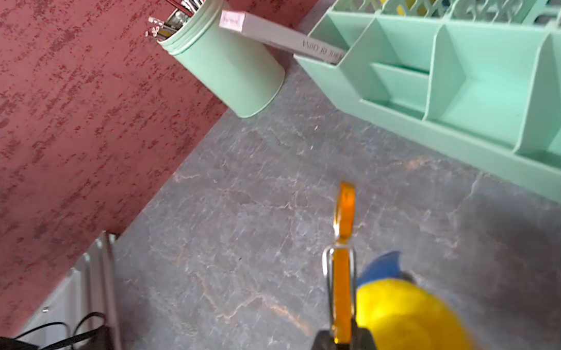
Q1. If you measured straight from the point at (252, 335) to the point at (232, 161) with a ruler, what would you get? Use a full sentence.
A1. From the point at (252, 335) to the point at (232, 161) it is 9.7 inches.

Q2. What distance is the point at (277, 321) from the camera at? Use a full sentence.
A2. Measured from the camera, the point at (277, 321) is 13.1 inches away.

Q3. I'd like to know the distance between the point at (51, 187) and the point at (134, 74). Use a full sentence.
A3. The actual distance between the point at (51, 187) and the point at (134, 74) is close to 8.3 inches.

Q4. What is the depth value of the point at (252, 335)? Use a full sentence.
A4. The image puts the point at (252, 335) at a depth of 13.6 inches.

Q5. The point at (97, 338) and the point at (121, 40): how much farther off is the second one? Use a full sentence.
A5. Behind the point at (97, 338), at a greater camera distance, sits the point at (121, 40), by 3.3 inches.

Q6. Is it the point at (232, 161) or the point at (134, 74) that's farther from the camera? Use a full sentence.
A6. Of the point at (232, 161) and the point at (134, 74), the one sitting further away is the point at (134, 74).

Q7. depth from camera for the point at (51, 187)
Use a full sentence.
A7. The estimated depth of the point at (51, 187) from the camera is 24.6 inches.

